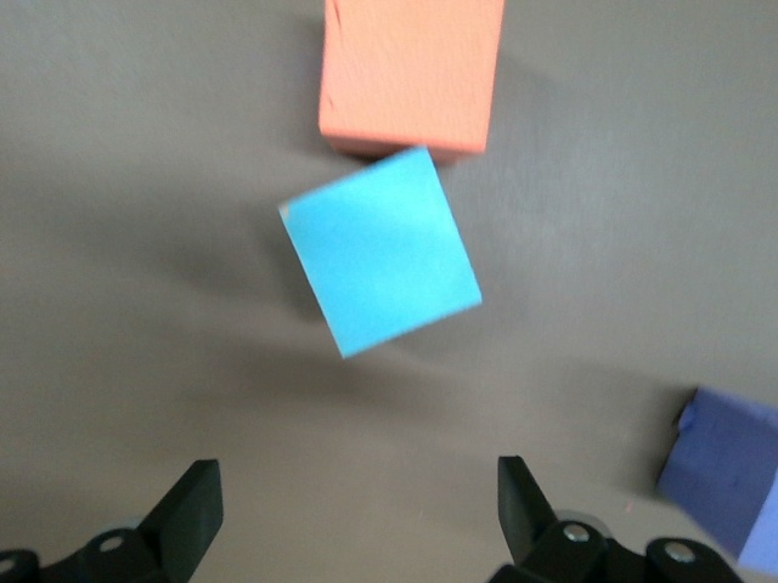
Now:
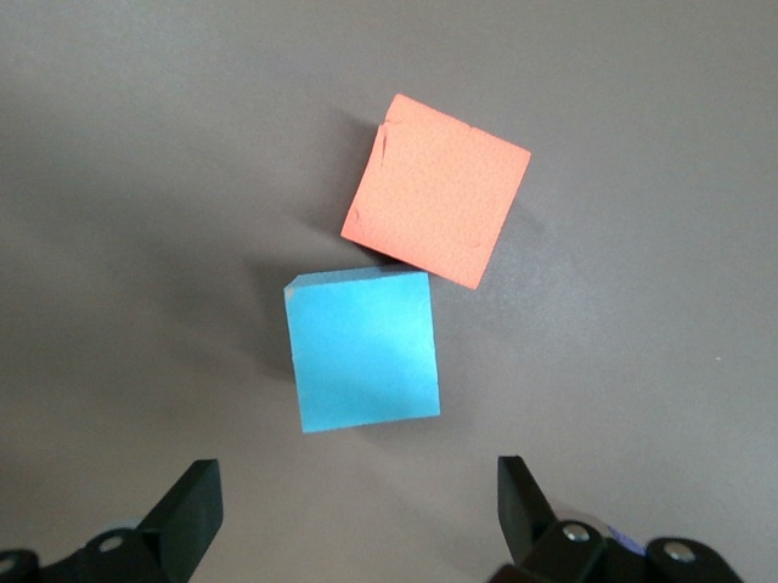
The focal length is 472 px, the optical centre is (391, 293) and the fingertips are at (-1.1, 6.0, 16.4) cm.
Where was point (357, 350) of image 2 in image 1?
[373, 252]
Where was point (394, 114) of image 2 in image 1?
out of view
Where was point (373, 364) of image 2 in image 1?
[395, 264]
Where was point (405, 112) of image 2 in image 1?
out of view
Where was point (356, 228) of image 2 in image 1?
[334, 119]
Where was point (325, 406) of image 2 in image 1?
[356, 321]
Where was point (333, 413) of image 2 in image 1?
[367, 326]
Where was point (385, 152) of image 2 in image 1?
[342, 23]
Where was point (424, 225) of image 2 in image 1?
[407, 92]
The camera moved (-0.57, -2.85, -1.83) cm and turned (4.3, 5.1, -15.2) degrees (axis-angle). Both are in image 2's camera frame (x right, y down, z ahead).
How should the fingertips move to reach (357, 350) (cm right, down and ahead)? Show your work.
Same point in image 1: (373, 252)
Lens distortion: small
Without the rotation = (373, 252) rotated by (-4.3, -5.1, 15.2) degrees = (338, 278)
Parallax in y = 278 - 350 = -72 px
Pixels from centre = 278 - 293 = -15 px
Depth = (focal length * move down - pixels from centre * move ahead) / parallax = (472 * (-2.85) - (-15) * (-1.83)) / (-72) = (-1345.2 - 27.45) / (-72) = -1372.65 / (-72) = 19.1 cm
Right of the camera = (x - centre x) * depth / focal length = (357 - 391) * 19.1 / 472 = -1.4 cm
Down from the camera = (y - centre y) * depth / focal length = (350 - 293) * 19.1 / 472 = 2.3 cm
Offset = (right, down, depth) - fingertips = (-1.4, 2.3, 19.1) - (-1.1, 6.0, 16.4) = (-0.3, -3.7, 2.7) cm
Between the fingers? no
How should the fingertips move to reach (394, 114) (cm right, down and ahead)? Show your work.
Same point in image 1: out of view, so can't triangulate
Depth ≈ 18.1 cm
Right of the camera = (x - centre x) * depth / focal length = (394 - 391) * 18.1 / 472 = 0.1 cm
Down from the camera = (y - centre y) * depth / focal length = (114 - 293) * 18.1 / 472 = -6.9 cm
Offset = (right, down, depth) - fingertips = (0.1, -6.9, 18.1) - (-1.1, 6.0, 16.4) = (1.2, -12.9, 1.7) cm
Between the fingers? no
